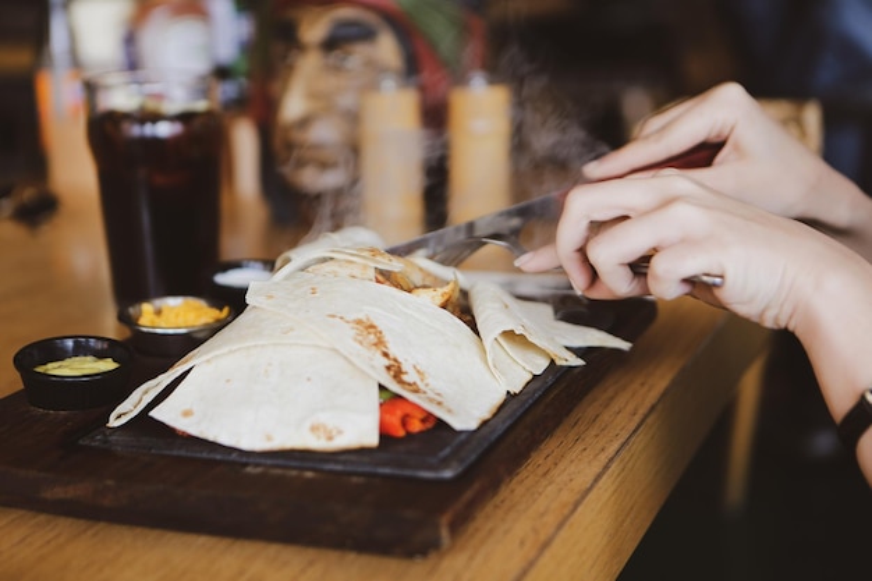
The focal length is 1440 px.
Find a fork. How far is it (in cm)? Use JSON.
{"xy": [518, 250], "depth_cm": 76.1}
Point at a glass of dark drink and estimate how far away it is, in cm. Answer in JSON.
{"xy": [158, 177], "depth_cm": 87.0}
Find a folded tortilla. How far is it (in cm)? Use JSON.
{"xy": [358, 350], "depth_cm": 61.9}
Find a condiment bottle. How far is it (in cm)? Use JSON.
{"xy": [479, 149], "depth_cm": 107.8}
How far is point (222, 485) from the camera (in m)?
0.579
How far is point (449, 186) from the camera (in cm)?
110.1
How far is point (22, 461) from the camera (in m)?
0.608
